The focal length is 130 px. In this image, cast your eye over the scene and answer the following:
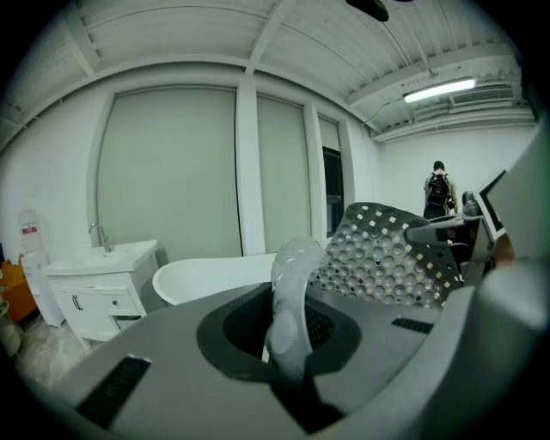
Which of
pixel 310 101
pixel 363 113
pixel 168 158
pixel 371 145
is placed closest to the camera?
pixel 168 158

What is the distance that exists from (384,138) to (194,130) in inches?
150.94

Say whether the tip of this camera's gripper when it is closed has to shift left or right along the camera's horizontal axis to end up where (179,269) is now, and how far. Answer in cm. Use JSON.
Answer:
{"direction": "left", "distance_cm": 75.2}

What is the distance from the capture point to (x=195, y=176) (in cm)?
116.3

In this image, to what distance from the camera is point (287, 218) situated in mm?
1668

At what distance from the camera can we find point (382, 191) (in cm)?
267.5

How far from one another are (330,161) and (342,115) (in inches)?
37.29

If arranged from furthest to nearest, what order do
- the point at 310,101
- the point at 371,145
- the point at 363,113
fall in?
the point at 371,145
the point at 363,113
the point at 310,101

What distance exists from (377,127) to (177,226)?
4.305 meters

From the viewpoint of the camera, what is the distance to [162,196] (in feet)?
3.379

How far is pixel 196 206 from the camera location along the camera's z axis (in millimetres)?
1193

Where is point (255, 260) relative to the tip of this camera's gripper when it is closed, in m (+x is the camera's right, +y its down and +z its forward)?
(-0.192, 0.347, 1.104)

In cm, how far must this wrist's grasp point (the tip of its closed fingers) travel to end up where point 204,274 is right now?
109.3

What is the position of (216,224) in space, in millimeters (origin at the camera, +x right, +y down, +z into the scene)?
(-608, 56, 1303)

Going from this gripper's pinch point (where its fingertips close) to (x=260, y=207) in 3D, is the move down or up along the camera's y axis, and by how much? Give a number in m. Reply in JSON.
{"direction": "up", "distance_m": 0.178}

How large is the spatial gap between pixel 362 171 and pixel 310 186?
4.386 feet

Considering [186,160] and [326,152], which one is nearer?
[186,160]

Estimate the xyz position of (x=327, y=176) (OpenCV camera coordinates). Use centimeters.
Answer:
(90.3, -73.1, 206.4)

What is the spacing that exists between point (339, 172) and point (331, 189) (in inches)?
16.08

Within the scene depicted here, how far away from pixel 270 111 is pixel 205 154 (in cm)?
104.1

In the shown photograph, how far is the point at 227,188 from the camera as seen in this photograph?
1.323 meters

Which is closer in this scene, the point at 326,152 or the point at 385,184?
the point at 326,152

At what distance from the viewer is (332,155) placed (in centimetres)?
207.4

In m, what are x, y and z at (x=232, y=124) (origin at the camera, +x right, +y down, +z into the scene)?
(-0.487, -1.102, 1.266)

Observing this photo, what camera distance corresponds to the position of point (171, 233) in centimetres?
109.4

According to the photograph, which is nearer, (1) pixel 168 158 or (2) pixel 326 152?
(1) pixel 168 158

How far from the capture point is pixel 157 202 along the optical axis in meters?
1.010
